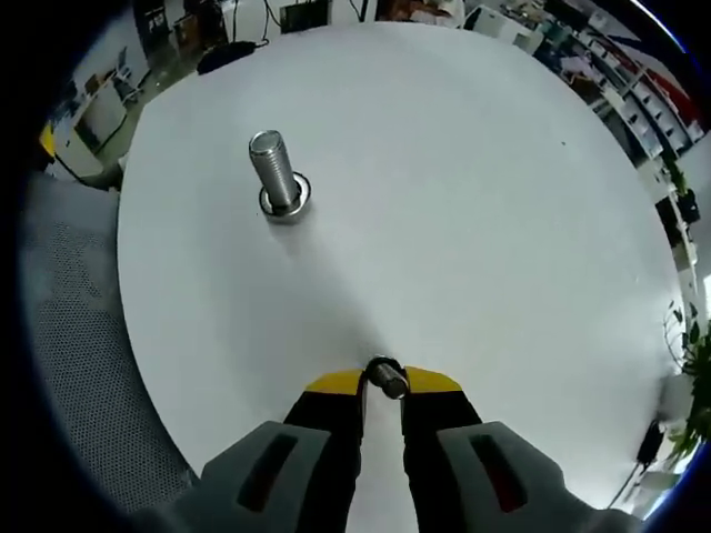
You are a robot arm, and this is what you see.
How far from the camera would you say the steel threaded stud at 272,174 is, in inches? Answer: about 4.5 inches
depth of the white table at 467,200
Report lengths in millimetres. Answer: about 182 millimetres
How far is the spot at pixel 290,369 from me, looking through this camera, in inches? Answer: about 5.2 inches
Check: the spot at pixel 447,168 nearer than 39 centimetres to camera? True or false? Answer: true
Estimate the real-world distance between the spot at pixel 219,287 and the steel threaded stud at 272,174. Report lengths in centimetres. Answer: about 8.8 centimetres
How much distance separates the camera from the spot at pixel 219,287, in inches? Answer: about 5.5 inches
